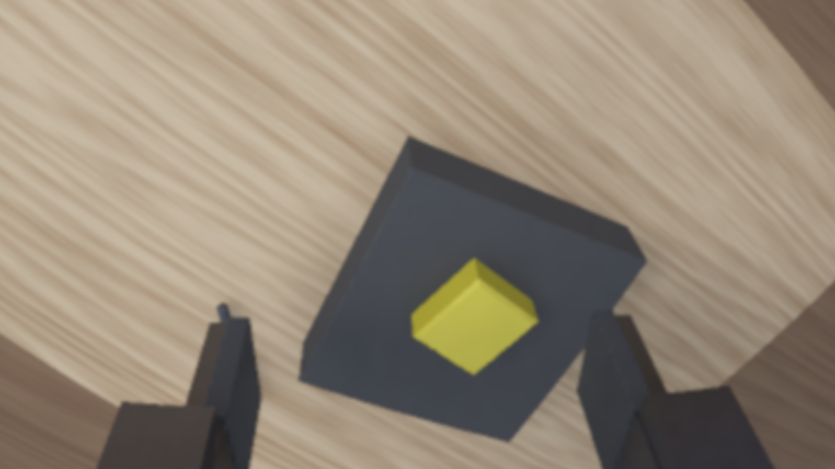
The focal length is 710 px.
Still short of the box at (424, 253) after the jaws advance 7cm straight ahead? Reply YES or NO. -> NO.
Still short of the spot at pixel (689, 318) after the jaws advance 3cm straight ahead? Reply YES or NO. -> YES.
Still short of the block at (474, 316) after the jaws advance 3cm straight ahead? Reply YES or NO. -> NO.
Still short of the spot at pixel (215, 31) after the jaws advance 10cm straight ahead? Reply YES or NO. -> NO.
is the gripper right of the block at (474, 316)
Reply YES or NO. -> NO.
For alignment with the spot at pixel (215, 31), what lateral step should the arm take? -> It's 0.052m to the left.
